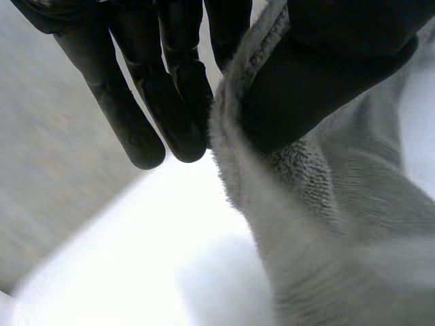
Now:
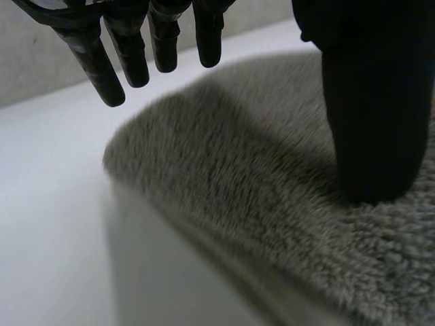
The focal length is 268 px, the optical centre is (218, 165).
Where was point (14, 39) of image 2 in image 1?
[91, 161]
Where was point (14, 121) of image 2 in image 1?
[116, 225]
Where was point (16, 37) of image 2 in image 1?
[92, 159]
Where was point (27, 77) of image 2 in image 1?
[106, 186]
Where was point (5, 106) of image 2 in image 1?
[97, 215]
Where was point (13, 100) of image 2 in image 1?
[101, 207]
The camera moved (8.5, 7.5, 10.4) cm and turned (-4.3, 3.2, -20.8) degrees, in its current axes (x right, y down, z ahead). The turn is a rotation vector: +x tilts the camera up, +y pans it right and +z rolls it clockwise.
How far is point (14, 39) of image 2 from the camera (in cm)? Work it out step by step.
Match in image 1: (91, 161)
Lens distortion: small
Corrected for the turn = (91, 161) rotated by (4.3, -3.2, 20.8) degrees = (85, 91)
Disparity in x = 85 − 14 = 71 px
Pixels from centre = 85 − 218 = -133 px
Depth = (focal length × move right − pixels from centre × move ahead) / disparity = (268 × 8.5 − (-133) × 10.4) / 71 = (2278 − (-1383.2)) / 71 = 3661.2 / 71 = 51.6 cm
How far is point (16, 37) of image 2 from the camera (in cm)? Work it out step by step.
Match in image 1: (92, 159)
Lens distortion: small
Corrected for the turn = (92, 159) rotated by (4.3, -3.2, 20.8) degrees = (87, 90)
Disparity in x = 87 − 16 = 71 px
Pixels from centre = 87 − 218 = -131 px
Depth = (focal length × move right − pixels from centre × move ahead) / disparity = (268 × 8.5 − (-131) × 10.4) / 71 = (2278 − (-1362.4)) / 71 = 3640.4 / 71 = 51.3 cm
